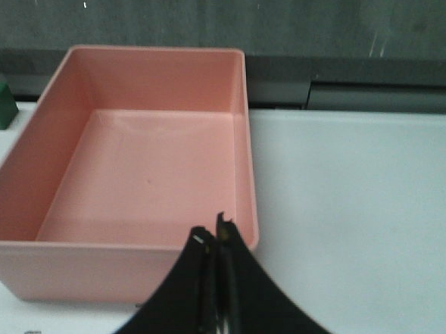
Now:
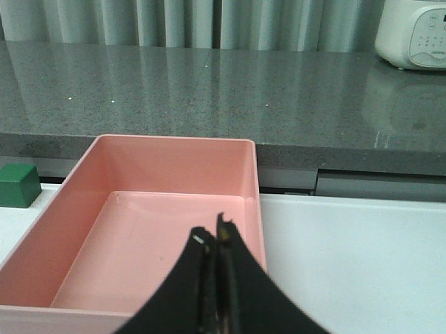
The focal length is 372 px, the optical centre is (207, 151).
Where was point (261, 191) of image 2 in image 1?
[251, 107]
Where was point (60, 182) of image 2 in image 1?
[36, 102]
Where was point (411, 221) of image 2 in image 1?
[402, 132]
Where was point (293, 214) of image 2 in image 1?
[283, 129]
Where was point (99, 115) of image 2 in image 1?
[70, 23]
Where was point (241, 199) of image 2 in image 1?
[229, 116]
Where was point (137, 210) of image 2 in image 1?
[121, 129]
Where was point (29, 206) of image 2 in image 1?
[6, 128]
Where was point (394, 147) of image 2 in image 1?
[391, 53]
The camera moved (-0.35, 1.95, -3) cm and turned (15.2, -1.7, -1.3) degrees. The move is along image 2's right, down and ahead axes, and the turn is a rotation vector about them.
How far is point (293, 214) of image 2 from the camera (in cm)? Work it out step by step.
Same point in image 1: (283, 129)
Lens distortion: small
Without the rotation = (283, 129) rotated by (-15.2, 1.7, 1.3) degrees = (296, 231)
Shift in y = 231 - 214 = 17 px
Pixels from centre = 231 - 151 = 80 px
Depth = (focal length * move down - pixels from centre * move ahead) / shift = (372 * 1.95 - 80 * (-3)) / 17 = (725.4 - (-240)) / 17 = 965.4 / 17 = 56.8 cm
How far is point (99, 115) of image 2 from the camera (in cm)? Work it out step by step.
Same point in image 1: (70, 23)
Lens distortion: small
Without the rotation = (70, 23) rotated by (-15.2, 1.7, 1.3) degrees = (91, 124)
Shift in y = 124 - 115 = 9 px, too small to triangulate
Depth ~ 65.5 cm
